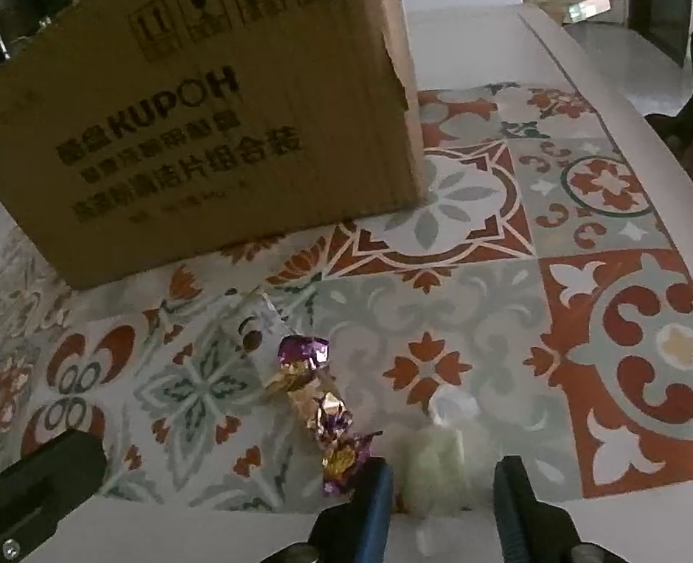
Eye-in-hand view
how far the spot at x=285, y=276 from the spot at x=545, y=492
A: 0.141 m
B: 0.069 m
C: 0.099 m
A
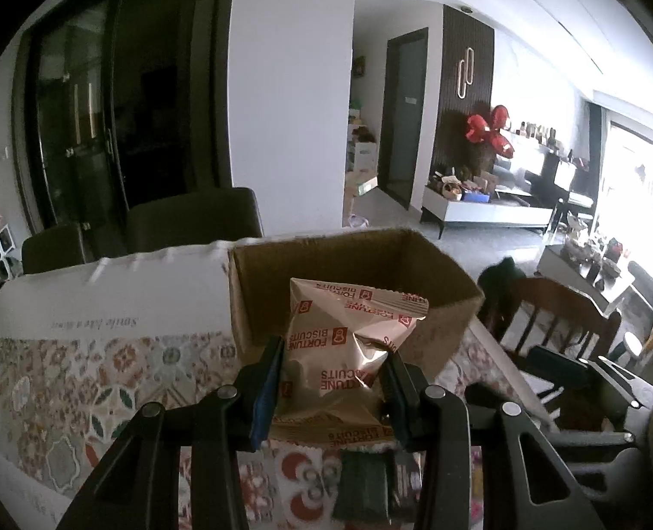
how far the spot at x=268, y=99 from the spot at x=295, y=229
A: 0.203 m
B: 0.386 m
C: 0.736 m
C
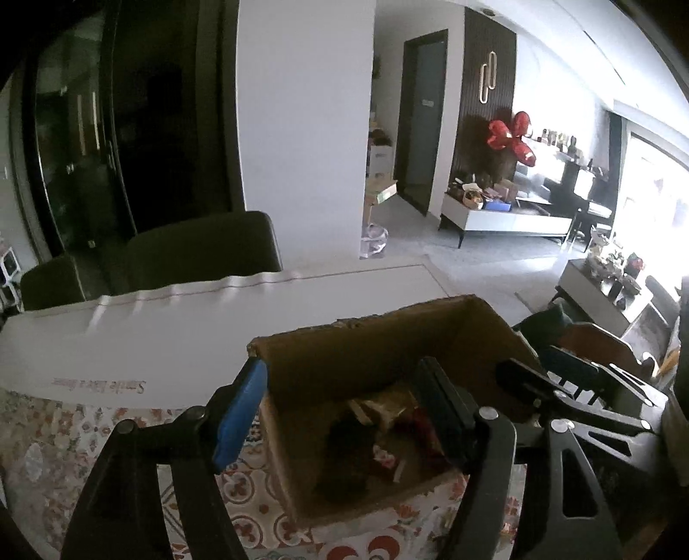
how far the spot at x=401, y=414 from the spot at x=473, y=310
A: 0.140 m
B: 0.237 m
A
